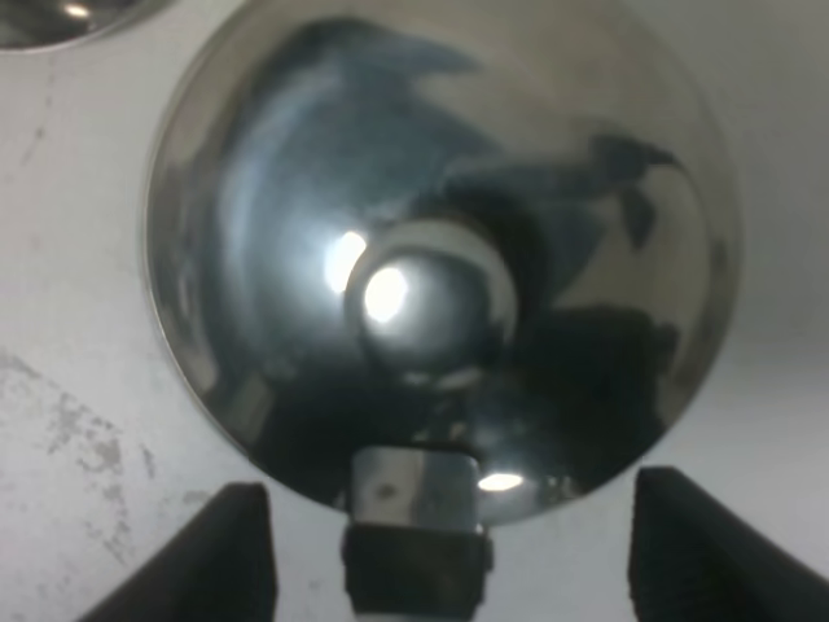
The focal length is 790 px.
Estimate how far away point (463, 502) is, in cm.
10.0
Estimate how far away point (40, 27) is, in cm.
18.0
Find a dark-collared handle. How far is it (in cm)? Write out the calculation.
Location: (416, 531)
Edge pixels: (345, 530), (486, 536)
Span in the image = sqrt((486 - 345)^2 + (536 - 530)^2) = 141 px
Physical span ≈ 1.8 cm
Depth = focal length * physical span / span in the image = 790 * 1.8 / 141 = 10.1 cm
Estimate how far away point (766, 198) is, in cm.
18.6
